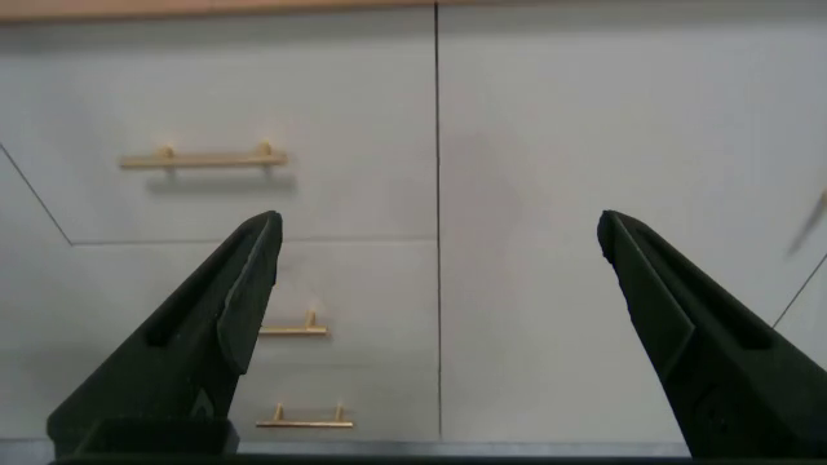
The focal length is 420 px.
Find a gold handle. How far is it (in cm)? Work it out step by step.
Position in the image: (262, 156)
Endpoints: (121, 158), (284, 153)
Apparent size = √((284 − 121)² + (158 − 153)²) = 163 px
Real size ≈ 14.8 cm
Distance = focal length × real size / apparent size = 420 × 14.8 / 163 = 38.1 cm
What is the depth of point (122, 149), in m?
0.384
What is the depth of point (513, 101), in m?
0.342
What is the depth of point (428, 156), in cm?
37.9
